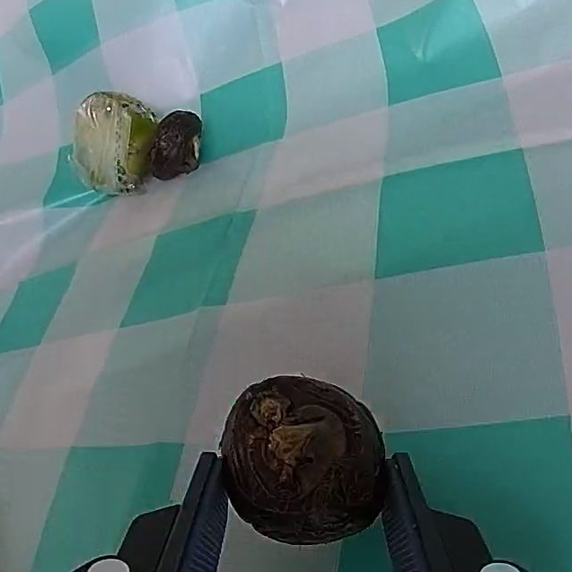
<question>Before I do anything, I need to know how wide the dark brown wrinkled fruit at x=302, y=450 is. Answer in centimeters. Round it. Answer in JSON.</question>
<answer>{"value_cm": 3}</answer>
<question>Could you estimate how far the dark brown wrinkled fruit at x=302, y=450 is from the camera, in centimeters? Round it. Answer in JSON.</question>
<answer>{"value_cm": 11}</answer>
